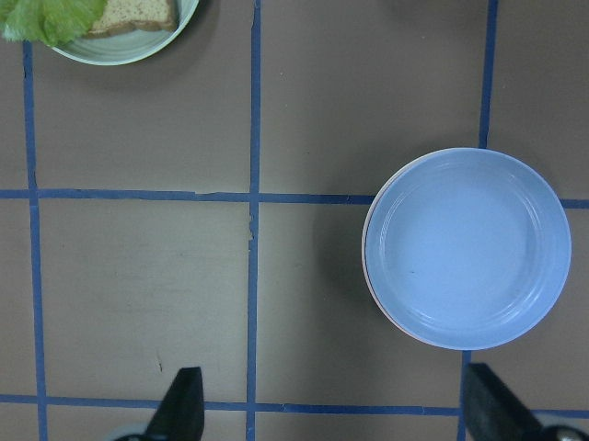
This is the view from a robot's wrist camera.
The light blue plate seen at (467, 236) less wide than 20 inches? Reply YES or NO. YES.
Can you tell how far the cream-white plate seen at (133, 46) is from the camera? About 17.2 inches.
